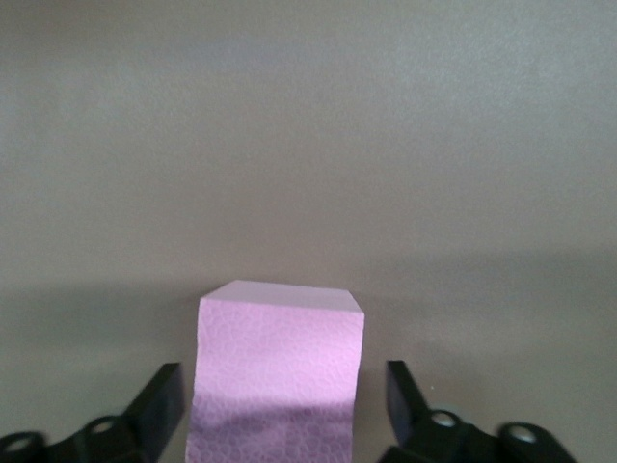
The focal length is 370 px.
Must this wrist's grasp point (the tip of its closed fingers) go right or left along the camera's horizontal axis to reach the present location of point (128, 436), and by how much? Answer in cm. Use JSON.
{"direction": "left", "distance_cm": 3.9}

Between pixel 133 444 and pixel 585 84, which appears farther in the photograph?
pixel 585 84

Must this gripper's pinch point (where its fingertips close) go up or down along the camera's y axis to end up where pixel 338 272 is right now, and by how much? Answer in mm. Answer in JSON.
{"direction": "up", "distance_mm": 40}

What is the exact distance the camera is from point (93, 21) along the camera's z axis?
0.599 ft

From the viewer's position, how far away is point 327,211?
0.187 metres

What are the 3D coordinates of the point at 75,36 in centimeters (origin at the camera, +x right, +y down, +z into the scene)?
(-11.7, -9.8, 18.3)

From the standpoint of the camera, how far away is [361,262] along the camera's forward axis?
7.40 inches

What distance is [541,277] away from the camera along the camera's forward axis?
0.186 m

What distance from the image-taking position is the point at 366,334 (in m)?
0.189

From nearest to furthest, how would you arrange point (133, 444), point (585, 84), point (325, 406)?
1. point (133, 444)
2. point (325, 406)
3. point (585, 84)

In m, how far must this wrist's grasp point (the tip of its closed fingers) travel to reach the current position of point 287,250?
0.057

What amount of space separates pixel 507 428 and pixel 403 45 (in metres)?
0.165

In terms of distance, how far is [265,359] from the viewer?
136 millimetres

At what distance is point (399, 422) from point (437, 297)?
3.00 inches

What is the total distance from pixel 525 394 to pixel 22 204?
0.276 m

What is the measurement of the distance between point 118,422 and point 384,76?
0.177 metres

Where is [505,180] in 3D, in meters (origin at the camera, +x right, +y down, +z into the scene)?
(0.096, -0.026, 0.184)

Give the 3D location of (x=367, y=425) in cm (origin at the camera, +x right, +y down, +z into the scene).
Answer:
(2.9, 10.0, 19.2)

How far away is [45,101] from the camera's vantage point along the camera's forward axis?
0.186 m

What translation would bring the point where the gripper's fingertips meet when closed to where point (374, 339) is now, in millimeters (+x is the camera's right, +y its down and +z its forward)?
(43, -6, 26)

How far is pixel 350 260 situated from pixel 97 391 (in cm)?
15.0

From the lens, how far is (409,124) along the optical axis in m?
0.183

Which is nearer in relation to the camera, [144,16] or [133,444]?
[133,444]

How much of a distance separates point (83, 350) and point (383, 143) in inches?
7.41

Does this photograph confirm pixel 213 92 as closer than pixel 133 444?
No

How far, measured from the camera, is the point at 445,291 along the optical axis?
188 mm

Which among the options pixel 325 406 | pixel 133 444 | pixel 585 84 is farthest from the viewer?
pixel 585 84
